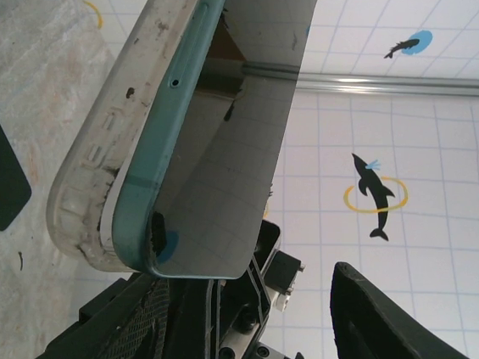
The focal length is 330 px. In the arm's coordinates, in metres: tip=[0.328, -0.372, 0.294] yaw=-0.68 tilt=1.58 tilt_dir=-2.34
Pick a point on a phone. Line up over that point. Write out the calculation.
Phone: pixel (2, 187)
Spot straight below the gripper: (222, 280)
Error right in the image ≈ -0.149 m
Error up in the image ≈ -0.235 m (measured in the arm's xy plane; from this camera angle, the point appears above the landing spot)
Image right, in the arm's axes = (cos(yaw), sin(yaw)) = (cos(-0.68), sin(-0.68)) = (0.778, -0.629)
Image up, in the arm's axes = (-sin(yaw), cos(yaw)) = (0.629, 0.778)
Move = error right × image right + error up × image up = -0.149 × (0.778, -0.629) + (-0.235) × (0.629, 0.778) = (-0.264, -0.089) m
New position = tip + move = (0.328, -0.372) + (-0.264, -0.089) = (0.064, -0.461) m
Distance to move = √((-0.264)² + (-0.089)²) = 0.279 m
Lined up to begin with (within 0.02 m)? 0.279 ≥ 0.02, so no
